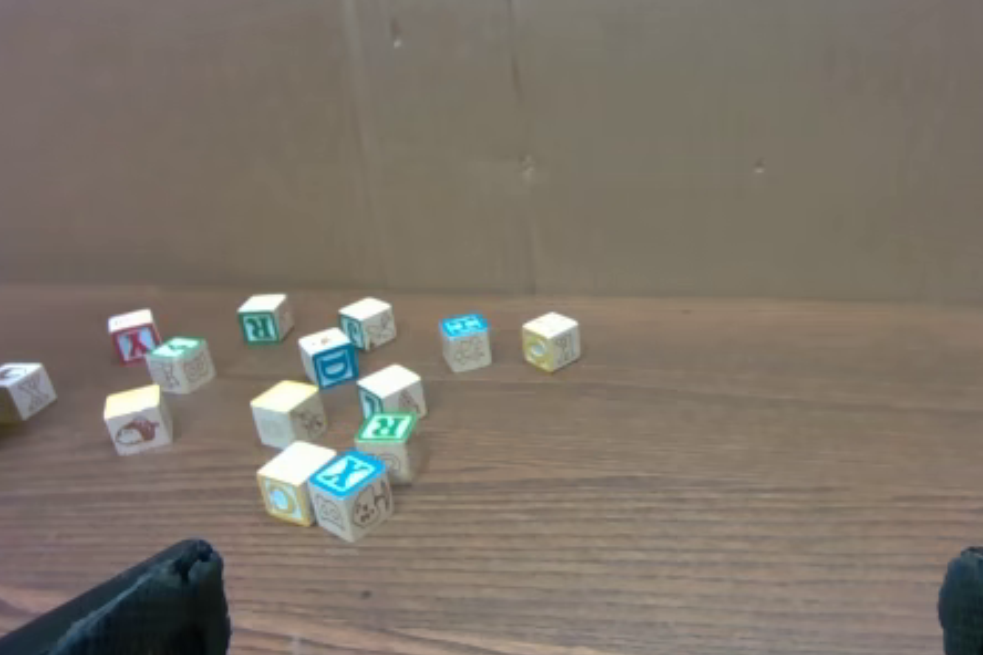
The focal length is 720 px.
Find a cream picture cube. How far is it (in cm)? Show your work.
Location: (136, 410)
Edges: (130, 389), (147, 449)
Size in pixels = √((147 - 130)² + (449 - 389)²) = 62 px
Actual size ≈ 3.9 cm
Distance from the camera = focal length · actual size / size in pixels = 720 · 3.9 / 62 = 45.3 cm
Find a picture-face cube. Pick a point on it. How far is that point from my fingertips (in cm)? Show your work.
Where the fingertips would meet: pixel (598, 584), depth ≈ 9.5 cm
Picture-face cube: pixel (353, 501), depth ≈ 36.1 cm
Forward = object depth - fingertip depth = 36.1 - 9.5 = 26.6 cm
Right of the fingertips ≈ -12.4 cm
Down from the fingertips ≈ 5.6 cm
Total distance = √(forward² + right² + down²) = √(26.6² + (-12.4)² + 5.6²) = 29.9 cm
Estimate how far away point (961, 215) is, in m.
0.569
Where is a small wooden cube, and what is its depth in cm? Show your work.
Location: (14, 390)
Edges: (0, 369), (25, 418)
Size in pixels = √((25 - 0)² + (418 - 369)²) = 55 px
Actual size ≈ 3.8 cm
Distance from the camera = focal length · actual size / size in pixels = 720 · 3.8 / 55 = 49.7 cm
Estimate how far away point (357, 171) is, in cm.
63.7
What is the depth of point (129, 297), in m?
0.688
